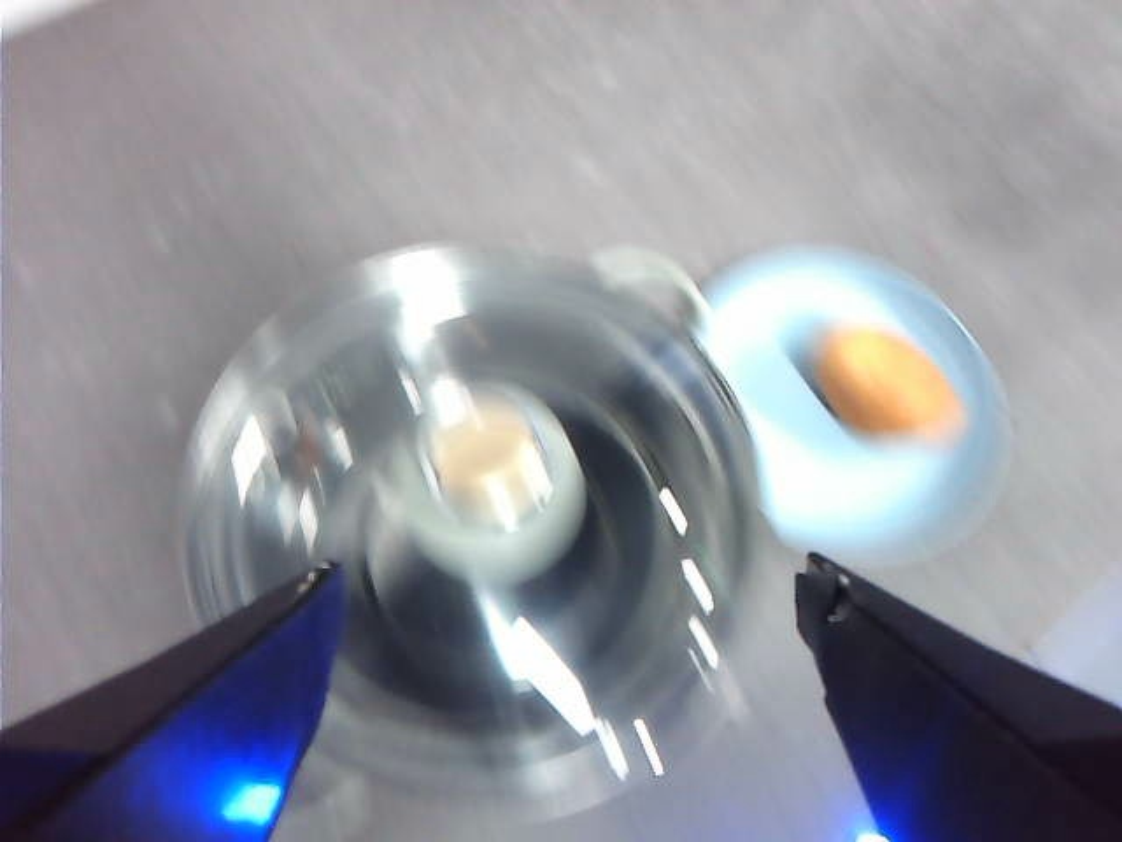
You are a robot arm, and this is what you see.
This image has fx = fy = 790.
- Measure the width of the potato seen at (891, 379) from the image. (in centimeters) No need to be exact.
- ~6 centimeters.
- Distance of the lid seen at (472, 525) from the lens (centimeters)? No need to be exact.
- ~30 centimeters.
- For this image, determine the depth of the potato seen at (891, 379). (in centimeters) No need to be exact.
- ~46 centimeters.
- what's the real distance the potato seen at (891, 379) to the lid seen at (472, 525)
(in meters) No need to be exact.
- ~0.29 meters.
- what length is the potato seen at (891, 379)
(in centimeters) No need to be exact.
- ~9 centimeters.
